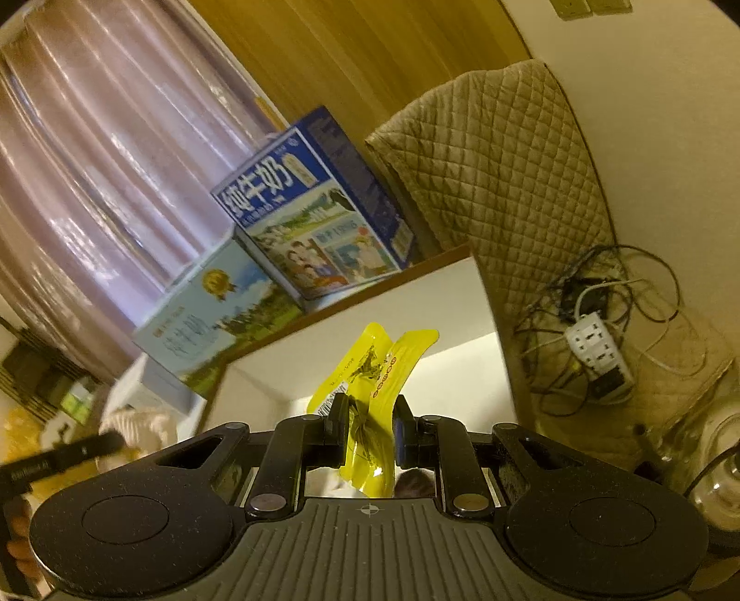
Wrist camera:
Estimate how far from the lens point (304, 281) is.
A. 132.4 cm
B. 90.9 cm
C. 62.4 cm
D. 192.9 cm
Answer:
C
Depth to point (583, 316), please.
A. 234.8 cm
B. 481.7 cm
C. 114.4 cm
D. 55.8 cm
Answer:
D
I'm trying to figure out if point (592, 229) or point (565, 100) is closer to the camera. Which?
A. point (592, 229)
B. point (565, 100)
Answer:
B
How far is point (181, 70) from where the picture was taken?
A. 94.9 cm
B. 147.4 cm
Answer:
A
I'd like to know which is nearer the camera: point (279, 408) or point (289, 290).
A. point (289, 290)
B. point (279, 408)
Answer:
B
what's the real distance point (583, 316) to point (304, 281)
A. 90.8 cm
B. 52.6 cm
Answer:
B
